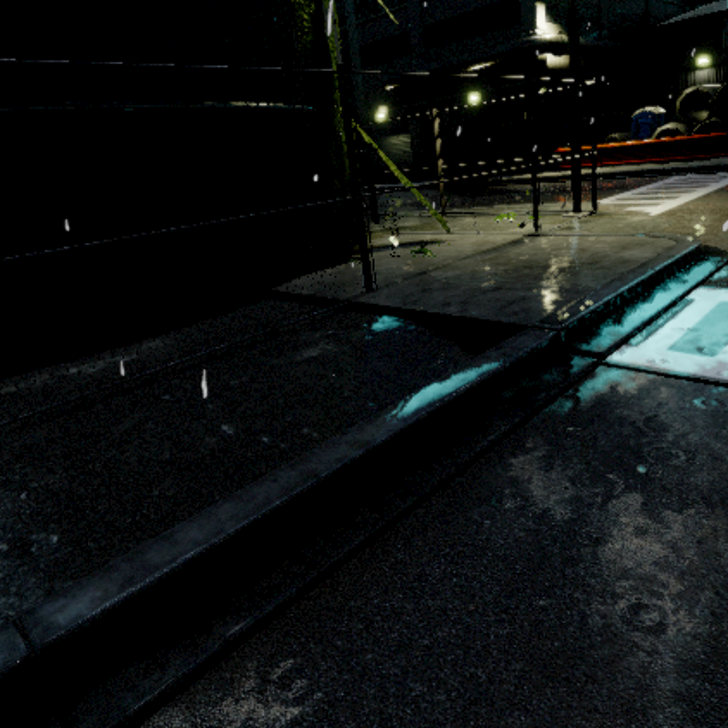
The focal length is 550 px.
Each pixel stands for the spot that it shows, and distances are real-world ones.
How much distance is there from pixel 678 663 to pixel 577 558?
2.21 feet

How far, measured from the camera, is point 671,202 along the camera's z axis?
14.4 metres

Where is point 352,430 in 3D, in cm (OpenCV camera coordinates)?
(-6, 45, 392)

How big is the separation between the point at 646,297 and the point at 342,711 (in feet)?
19.6

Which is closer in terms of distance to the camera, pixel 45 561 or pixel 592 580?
pixel 592 580

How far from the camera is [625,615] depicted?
251 cm

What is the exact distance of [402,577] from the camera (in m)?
2.95

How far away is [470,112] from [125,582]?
73.1ft

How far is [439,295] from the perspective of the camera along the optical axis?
7169mm

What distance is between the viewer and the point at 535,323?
218 inches

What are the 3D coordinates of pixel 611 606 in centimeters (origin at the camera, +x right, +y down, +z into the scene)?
(115, 110, 257)

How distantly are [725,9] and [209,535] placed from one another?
39894mm

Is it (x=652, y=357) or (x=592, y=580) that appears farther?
(x=652, y=357)

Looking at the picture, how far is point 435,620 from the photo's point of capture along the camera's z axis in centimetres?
266

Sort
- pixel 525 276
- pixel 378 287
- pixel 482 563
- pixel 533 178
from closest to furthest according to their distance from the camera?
pixel 482 563 → pixel 525 276 → pixel 378 287 → pixel 533 178

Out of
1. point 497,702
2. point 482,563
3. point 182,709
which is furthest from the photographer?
point 482,563

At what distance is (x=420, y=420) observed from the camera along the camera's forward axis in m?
3.98

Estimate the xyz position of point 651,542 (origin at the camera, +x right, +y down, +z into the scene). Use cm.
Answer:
(152, 93, 289)

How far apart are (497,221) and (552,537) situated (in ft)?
39.4

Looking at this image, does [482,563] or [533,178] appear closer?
[482,563]

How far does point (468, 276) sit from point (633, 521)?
5.38m

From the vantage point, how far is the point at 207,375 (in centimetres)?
592

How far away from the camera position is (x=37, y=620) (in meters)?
2.66
